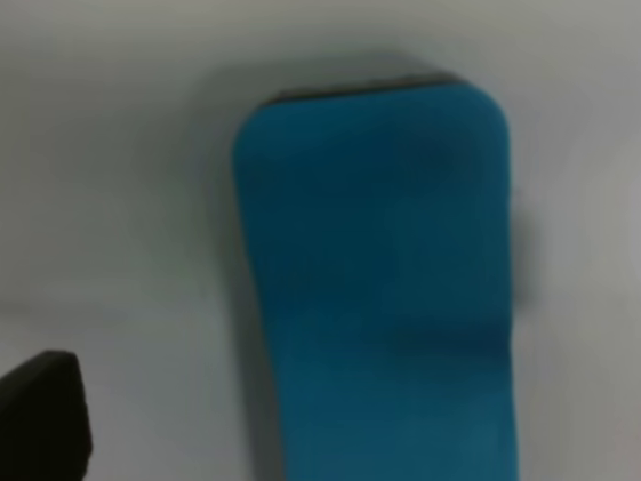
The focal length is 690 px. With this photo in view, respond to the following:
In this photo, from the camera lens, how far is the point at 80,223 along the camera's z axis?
0.14 metres

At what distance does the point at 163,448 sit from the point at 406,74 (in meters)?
0.09

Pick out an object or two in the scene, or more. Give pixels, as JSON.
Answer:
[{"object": "eraser", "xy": [379, 285]}]

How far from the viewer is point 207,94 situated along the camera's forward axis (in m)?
0.13

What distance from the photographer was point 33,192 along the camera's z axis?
137 mm

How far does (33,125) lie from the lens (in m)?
0.13

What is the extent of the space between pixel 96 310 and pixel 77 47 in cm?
5.2

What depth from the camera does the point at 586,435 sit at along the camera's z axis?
5.85 inches

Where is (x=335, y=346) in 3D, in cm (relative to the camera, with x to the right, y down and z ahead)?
(0.3, 2.1, 13.7)

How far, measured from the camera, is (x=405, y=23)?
127 millimetres

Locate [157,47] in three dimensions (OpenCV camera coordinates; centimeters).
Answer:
(-3.0, -3.5, 12.8)

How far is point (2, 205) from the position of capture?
0.14 meters

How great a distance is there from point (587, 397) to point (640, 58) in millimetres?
68

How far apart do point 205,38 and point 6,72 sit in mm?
38

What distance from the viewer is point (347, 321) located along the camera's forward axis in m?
0.14
